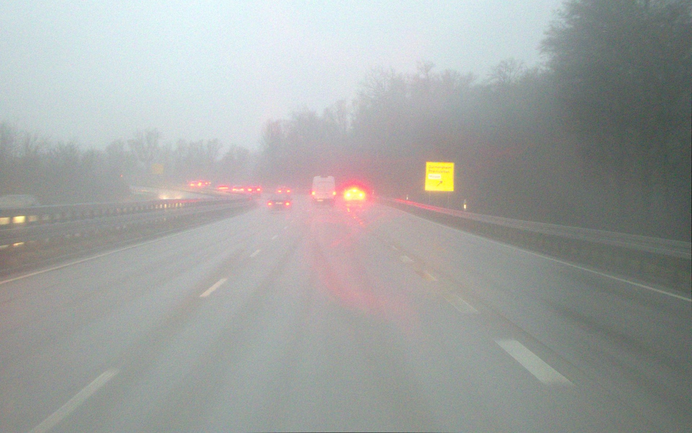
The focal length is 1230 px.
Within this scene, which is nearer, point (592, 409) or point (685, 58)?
point (592, 409)

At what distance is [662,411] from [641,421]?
60cm

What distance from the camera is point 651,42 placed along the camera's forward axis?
37.2m

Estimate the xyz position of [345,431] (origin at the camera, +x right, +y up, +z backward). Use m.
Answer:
(0.01, -1.46, -8.30)

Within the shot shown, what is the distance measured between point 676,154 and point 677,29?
371 cm

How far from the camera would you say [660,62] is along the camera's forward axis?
37.2 meters

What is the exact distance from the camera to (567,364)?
1144cm

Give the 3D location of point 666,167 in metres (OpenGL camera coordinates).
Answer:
(9.79, 1.34, -37.44)

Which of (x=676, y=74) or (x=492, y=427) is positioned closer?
(x=492, y=427)

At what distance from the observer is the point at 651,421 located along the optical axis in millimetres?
8575

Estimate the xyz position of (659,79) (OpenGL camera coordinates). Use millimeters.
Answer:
(9479, 3953, -37119)

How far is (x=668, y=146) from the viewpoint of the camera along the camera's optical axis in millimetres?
37512

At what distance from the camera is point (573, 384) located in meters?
10.3

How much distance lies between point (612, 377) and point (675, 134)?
2831cm

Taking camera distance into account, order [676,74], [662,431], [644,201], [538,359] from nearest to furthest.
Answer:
[662,431], [538,359], [676,74], [644,201]

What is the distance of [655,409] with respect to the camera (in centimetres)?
867

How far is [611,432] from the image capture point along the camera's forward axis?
320 inches

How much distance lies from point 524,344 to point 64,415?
5.72m

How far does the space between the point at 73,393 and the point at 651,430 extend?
4374mm

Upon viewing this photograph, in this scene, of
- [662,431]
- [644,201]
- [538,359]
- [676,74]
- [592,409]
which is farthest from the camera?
[644,201]

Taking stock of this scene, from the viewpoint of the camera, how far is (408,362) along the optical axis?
11.5m

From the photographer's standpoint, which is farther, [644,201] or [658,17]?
[644,201]

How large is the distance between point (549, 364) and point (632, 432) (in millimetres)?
2961
